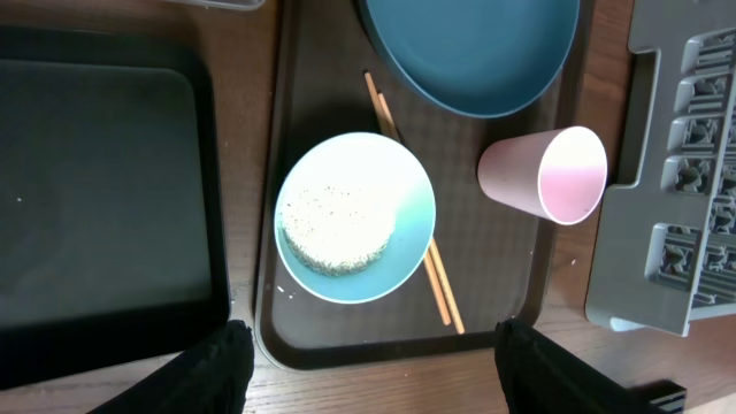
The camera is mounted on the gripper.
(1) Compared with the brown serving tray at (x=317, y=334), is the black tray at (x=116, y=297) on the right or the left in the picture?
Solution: left
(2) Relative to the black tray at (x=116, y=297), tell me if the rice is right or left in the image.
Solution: right
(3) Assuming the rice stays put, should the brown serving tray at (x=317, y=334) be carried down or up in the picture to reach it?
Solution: up
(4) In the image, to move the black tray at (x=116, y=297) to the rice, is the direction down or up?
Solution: up
